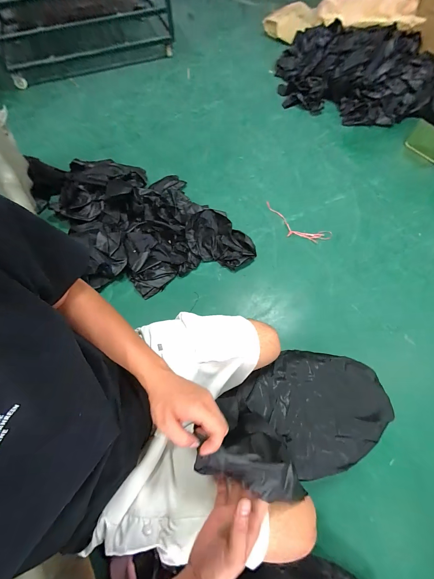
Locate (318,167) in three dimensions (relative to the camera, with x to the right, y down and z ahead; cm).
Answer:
(57.3, -67.4, 142.9)

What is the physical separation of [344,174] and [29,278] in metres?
1.569

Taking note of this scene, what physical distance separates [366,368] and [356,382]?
0.184 ft

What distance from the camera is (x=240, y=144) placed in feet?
4.983

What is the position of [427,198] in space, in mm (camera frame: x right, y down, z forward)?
(1072, -454, 1288)

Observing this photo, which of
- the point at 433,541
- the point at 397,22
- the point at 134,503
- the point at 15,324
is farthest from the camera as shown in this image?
the point at 397,22

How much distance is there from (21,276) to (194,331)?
399 mm

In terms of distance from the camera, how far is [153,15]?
1.742 meters

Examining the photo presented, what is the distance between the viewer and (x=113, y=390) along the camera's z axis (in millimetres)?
410

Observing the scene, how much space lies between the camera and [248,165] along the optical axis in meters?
1.457

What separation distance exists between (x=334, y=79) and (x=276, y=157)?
65.0cm

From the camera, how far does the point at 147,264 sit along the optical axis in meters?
1.102

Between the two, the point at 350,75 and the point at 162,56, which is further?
the point at 162,56

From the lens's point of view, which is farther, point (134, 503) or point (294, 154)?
point (294, 154)

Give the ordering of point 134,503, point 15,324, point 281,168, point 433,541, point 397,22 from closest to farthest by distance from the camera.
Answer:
point 15,324 < point 134,503 < point 433,541 < point 281,168 < point 397,22

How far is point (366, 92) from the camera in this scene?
1.581 meters

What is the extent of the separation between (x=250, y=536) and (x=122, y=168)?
1477mm

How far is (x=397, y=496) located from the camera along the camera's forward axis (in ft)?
2.590

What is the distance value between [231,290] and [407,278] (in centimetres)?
79.3

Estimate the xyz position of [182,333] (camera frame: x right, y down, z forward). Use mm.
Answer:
(-81, 108, 578)

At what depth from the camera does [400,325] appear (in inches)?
39.46

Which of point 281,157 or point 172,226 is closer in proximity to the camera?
point 172,226

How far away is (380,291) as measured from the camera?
108.6 centimetres
